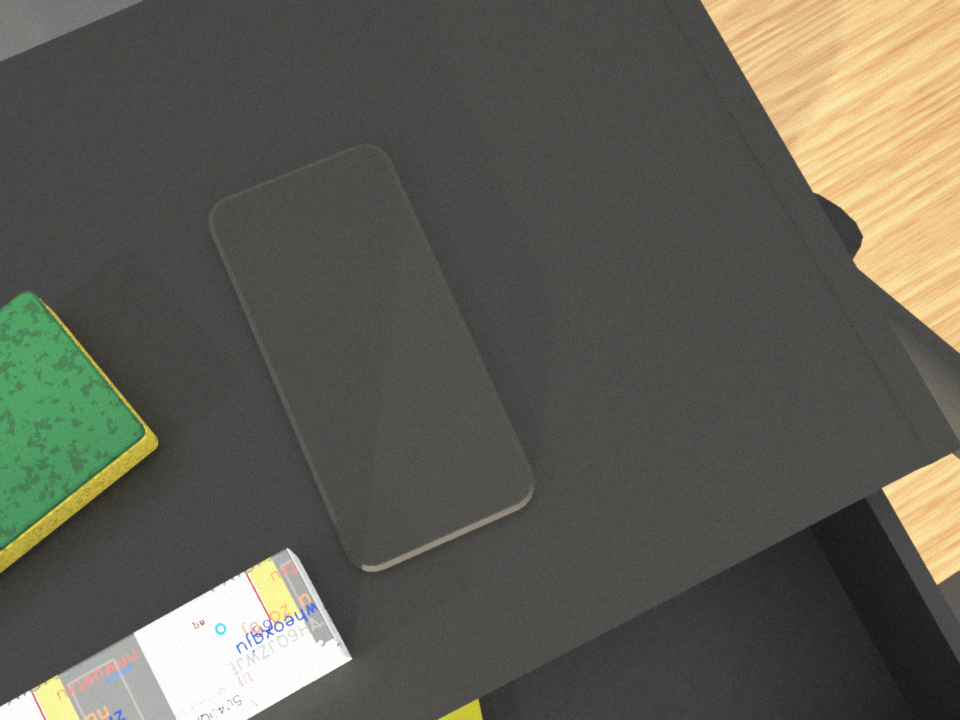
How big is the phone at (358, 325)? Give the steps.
Real span: about 15.7 cm
Edge pixels: (293, 171), (450, 539)
Span in pixels = sqrt((450 - 293)^2 + (539 - 171)^2) = 400 px
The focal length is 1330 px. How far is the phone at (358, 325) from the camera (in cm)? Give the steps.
Depth = focal length * real span / span in pixels = 1330 * 15.7 / 400 = 52.2 cm
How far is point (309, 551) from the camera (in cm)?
49.9
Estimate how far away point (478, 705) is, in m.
0.594
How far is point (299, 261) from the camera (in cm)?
51.6
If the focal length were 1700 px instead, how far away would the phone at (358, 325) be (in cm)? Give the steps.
Depth = focal length * real span / span in pixels = 1700 * 15.7 / 400 = 66.7 cm
